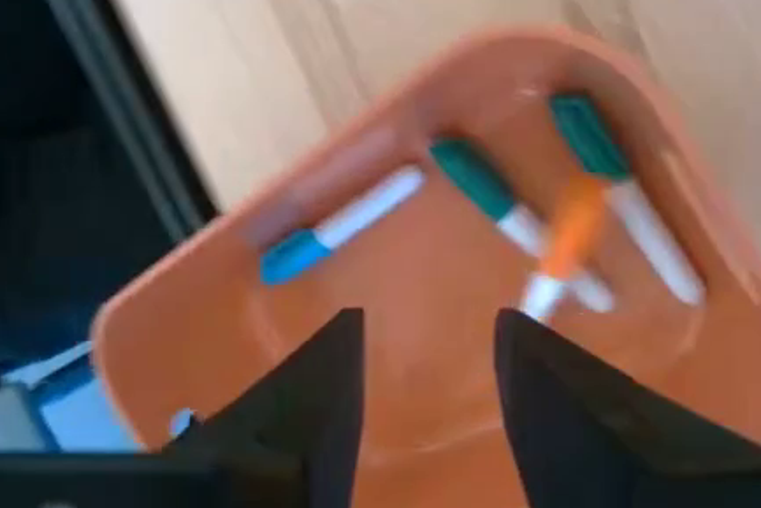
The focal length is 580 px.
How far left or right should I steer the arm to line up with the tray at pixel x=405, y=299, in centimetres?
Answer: left: 0.2
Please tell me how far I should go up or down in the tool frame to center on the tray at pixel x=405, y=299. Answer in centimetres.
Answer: down: 5.6
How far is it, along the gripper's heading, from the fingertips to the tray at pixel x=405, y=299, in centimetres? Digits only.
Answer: 12.4
